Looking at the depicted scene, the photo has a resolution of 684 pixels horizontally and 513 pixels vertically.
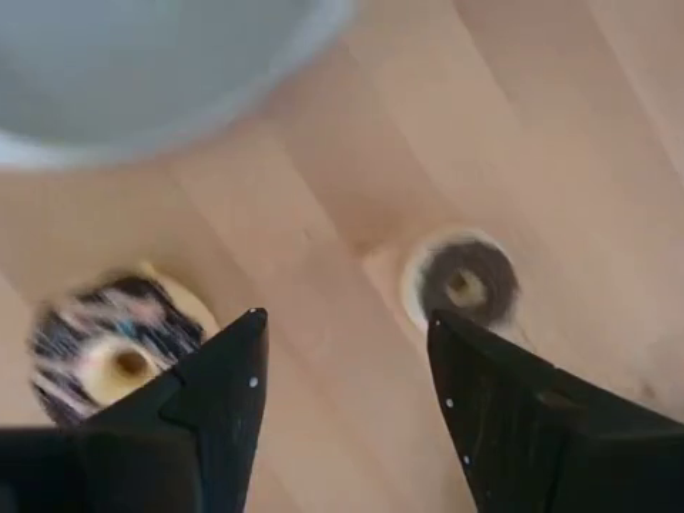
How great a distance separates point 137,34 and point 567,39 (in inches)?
6.83

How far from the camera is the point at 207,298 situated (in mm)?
201

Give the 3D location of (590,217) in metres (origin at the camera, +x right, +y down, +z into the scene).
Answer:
(0.102, -0.016, 0.195)

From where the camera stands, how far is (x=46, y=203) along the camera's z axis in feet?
0.64

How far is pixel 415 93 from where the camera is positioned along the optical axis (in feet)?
0.61

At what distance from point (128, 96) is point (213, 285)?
0.285ft

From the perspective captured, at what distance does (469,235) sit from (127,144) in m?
0.14

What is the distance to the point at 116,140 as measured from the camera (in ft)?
0.61

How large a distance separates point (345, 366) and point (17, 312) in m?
0.15

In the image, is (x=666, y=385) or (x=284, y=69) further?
(x=666, y=385)

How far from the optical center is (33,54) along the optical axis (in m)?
0.18

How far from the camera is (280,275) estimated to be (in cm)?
19.9

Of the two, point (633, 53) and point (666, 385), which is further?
point (666, 385)

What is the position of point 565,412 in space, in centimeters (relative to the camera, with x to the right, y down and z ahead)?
(3.0, 2.1, 6.3)

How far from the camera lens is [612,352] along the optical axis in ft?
0.69

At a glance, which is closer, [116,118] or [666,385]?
[116,118]

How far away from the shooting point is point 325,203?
0.19m

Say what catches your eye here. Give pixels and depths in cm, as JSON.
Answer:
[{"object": "brown sprinkled donut", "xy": [116, 349], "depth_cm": 18.7}, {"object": "small dark-iced mini donut", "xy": [465, 282], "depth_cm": 19.4}]
